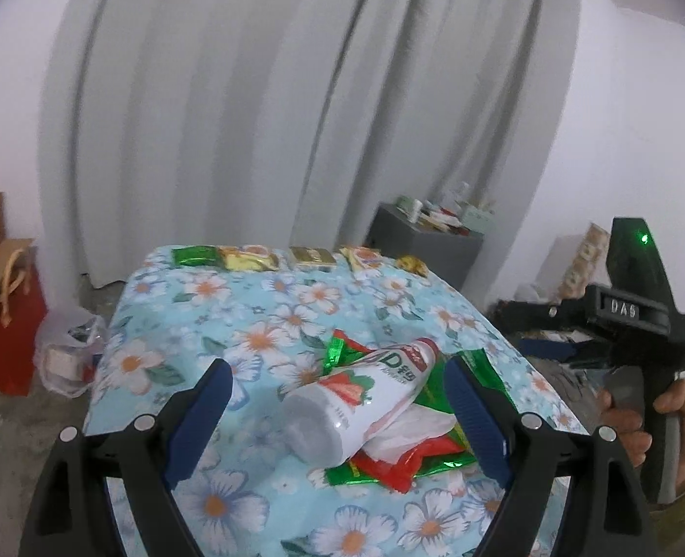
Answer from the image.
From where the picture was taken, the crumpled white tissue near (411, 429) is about 21.9 centimetres away.
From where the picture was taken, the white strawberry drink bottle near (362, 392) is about 20.6 centimetres away.
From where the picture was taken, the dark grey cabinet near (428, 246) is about 132.0 centimetres away.
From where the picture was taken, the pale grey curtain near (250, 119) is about 89.5 centimetres away.
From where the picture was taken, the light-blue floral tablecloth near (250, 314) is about 35.3 centimetres away.
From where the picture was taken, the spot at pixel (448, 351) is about 40.7 centimetres away.
